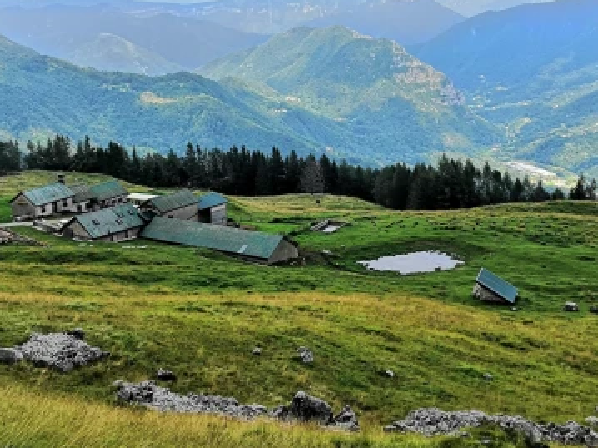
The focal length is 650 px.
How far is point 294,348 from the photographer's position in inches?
1171

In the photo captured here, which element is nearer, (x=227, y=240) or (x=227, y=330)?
(x=227, y=330)

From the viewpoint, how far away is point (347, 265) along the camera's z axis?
6973cm

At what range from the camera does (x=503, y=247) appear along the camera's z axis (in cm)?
7477

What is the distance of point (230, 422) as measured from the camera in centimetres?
1745

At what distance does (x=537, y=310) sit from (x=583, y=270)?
17.2 meters

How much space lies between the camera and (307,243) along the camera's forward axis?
7952 cm

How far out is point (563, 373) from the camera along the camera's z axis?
34608mm

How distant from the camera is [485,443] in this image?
56.6 ft

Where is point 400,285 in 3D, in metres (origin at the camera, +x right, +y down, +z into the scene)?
(9.10, 5.42, 59.49)

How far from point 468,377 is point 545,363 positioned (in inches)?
287

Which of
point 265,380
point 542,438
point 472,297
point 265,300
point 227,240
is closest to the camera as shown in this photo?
point 542,438

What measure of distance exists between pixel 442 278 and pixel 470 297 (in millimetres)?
7172

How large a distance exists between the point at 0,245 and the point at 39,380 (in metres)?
48.1

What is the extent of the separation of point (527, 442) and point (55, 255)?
174 feet

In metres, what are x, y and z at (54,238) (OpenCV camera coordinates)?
(-27.41, 1.58, 74.04)

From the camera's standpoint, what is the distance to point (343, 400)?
1019 inches

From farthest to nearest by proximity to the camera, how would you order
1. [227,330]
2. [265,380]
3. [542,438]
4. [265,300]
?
[265,300] → [227,330] → [265,380] → [542,438]

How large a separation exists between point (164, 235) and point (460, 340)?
4877 centimetres

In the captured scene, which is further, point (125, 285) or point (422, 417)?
point (125, 285)

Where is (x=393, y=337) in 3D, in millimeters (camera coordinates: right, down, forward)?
(4949, 5818, 34912)

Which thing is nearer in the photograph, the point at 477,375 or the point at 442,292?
the point at 477,375

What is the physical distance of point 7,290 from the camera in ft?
137
